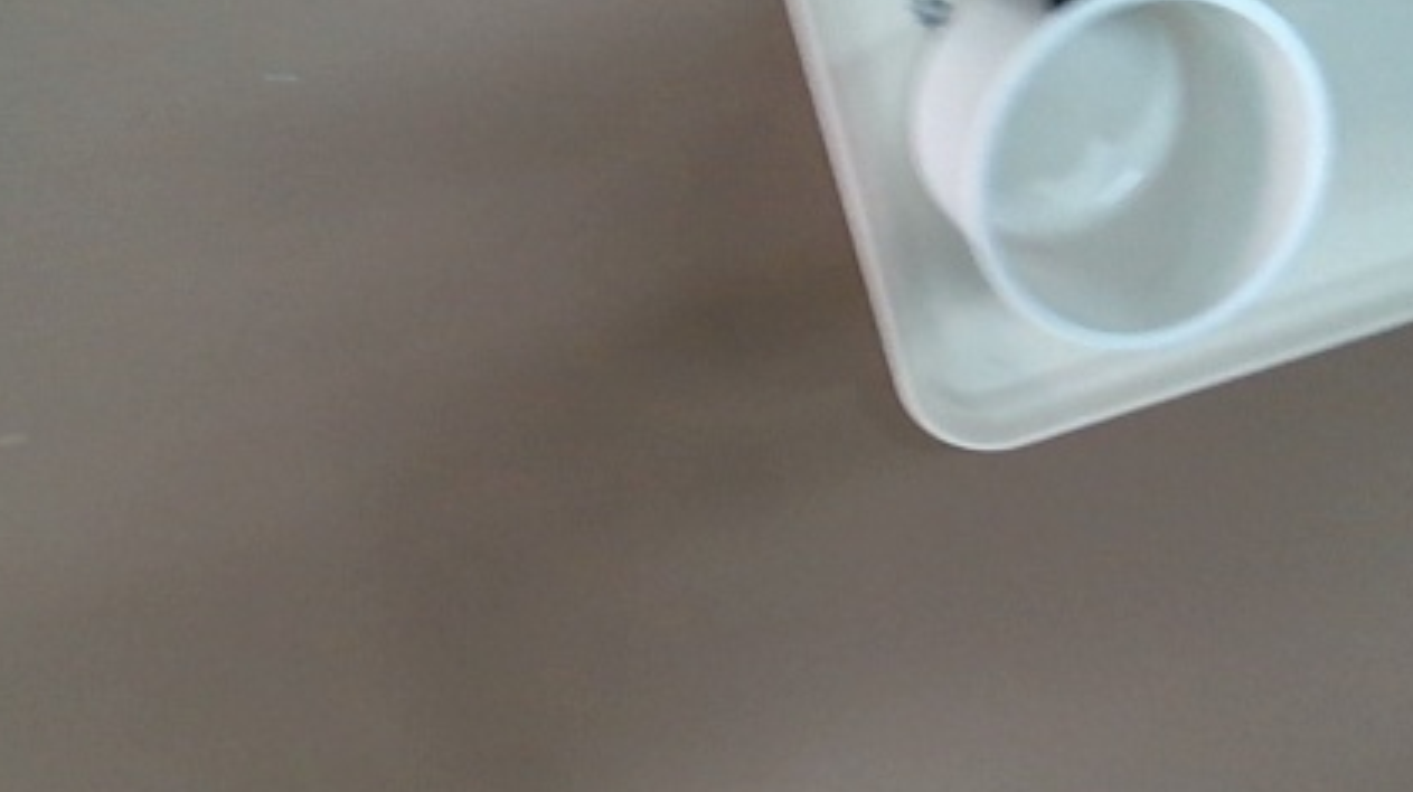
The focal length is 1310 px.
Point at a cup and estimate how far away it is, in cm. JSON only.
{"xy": [1119, 135], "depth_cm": 41.0}
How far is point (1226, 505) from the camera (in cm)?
47.3
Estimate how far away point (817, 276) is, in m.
0.42
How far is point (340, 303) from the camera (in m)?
0.40
